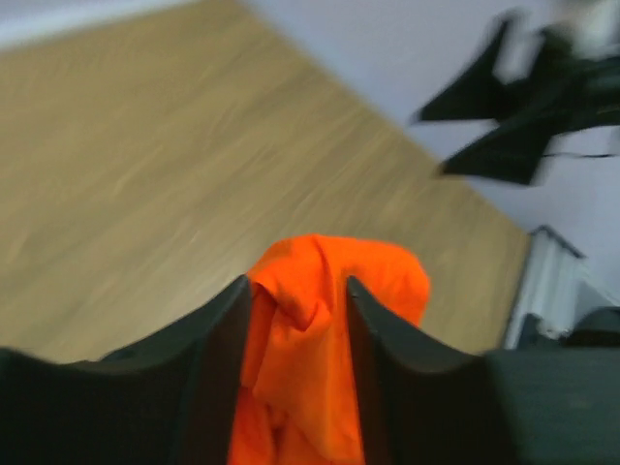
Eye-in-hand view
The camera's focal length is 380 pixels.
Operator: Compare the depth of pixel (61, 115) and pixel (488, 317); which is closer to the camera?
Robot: Pixel (61, 115).
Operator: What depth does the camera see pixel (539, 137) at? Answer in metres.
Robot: 0.292 meters.
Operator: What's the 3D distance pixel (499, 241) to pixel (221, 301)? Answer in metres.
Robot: 0.618 meters.
